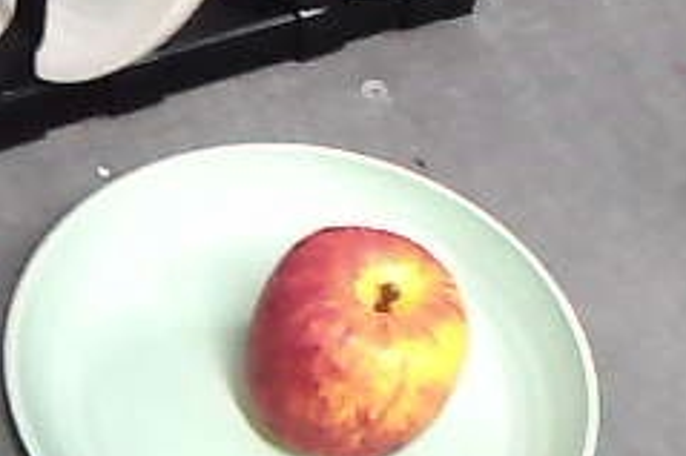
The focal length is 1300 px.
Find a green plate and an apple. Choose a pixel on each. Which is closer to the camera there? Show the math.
Green plate: pixel (133, 299), depth ≈ 46.1 cm
Apple: pixel (357, 345), depth ≈ 40.9 cm
Compare the depths: 40.9 < 46.1
Answer: apple
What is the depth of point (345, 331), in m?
0.409
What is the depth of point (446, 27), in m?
0.606
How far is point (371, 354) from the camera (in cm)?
41.0
